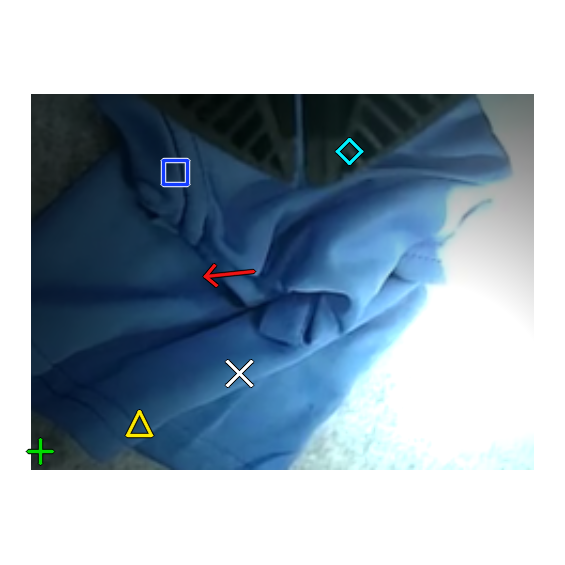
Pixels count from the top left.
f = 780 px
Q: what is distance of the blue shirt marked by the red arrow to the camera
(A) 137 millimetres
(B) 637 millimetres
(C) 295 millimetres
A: (C)
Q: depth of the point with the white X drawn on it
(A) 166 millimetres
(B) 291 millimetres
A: (B)
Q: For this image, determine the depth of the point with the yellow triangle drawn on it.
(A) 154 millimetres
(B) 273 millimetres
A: (B)
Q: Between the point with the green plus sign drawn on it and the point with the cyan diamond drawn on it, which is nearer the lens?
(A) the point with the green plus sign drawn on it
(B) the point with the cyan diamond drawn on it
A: (B)
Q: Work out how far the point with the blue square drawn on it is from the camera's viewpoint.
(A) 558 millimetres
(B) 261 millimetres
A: (B)
